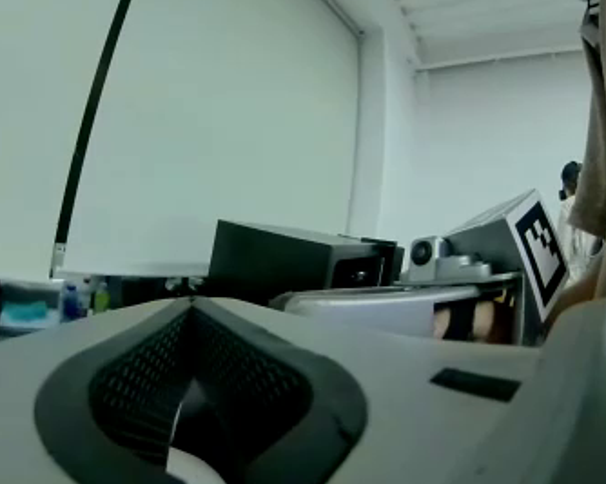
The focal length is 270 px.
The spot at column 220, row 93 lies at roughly 89 centimetres from the camera.
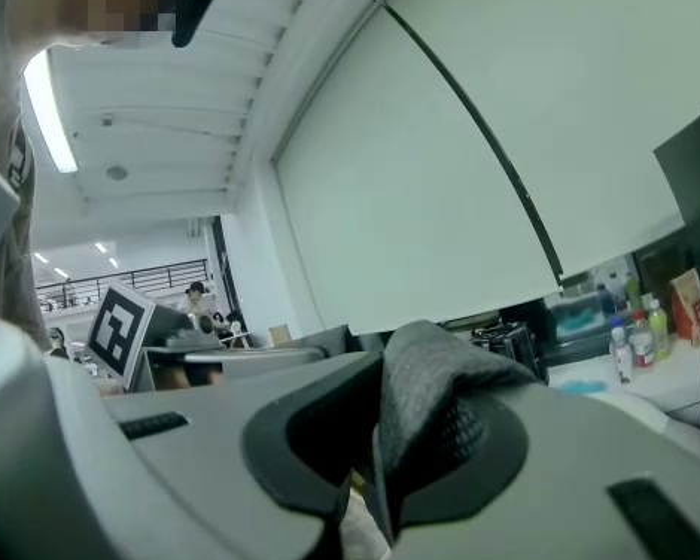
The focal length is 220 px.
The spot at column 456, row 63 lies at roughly 58 centimetres from the camera.
